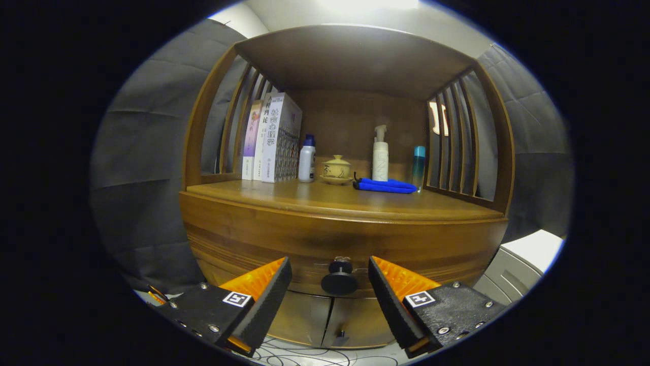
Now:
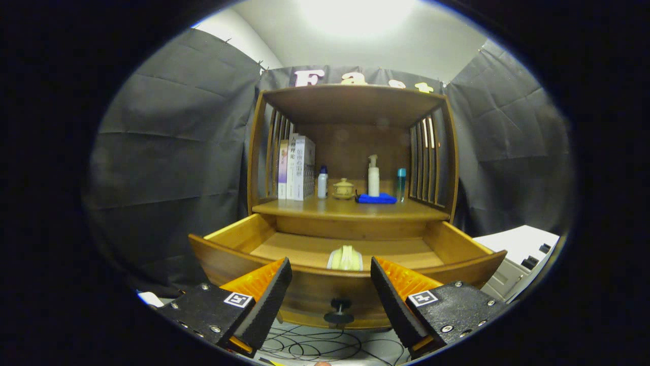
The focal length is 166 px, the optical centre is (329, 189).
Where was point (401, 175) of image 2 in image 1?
[419, 154]
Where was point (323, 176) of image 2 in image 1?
[307, 149]
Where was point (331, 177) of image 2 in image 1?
[321, 154]
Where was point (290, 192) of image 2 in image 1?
[258, 170]
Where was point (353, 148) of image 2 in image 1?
[353, 118]
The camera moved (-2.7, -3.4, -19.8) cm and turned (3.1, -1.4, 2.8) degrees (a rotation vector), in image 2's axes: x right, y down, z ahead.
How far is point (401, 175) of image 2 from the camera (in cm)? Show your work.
In image 1: (419, 154)
Lens distortion: too large to triangulate
Depth ≈ 59.4 cm
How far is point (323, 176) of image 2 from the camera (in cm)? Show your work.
In image 1: (307, 149)
Lens distortion: too large to triangulate
Depth ≈ 60.5 cm
